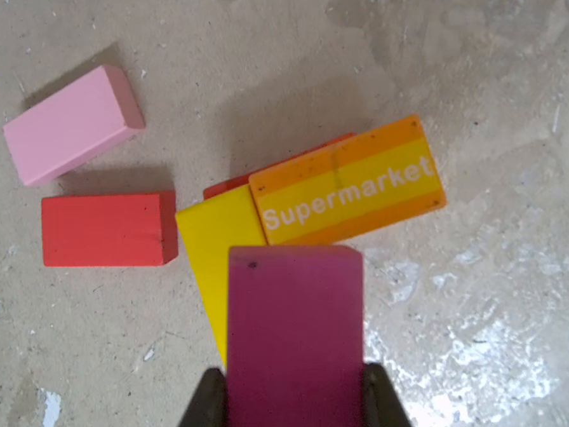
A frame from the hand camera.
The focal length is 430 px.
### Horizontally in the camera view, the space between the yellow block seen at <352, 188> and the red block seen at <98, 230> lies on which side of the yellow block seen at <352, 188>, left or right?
left

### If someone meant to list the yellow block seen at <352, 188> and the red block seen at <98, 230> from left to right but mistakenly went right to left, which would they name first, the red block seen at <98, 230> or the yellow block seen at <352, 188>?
the yellow block

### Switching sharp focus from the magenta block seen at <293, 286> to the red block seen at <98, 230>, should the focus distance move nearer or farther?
farther

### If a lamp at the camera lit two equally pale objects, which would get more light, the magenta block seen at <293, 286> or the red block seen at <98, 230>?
the magenta block

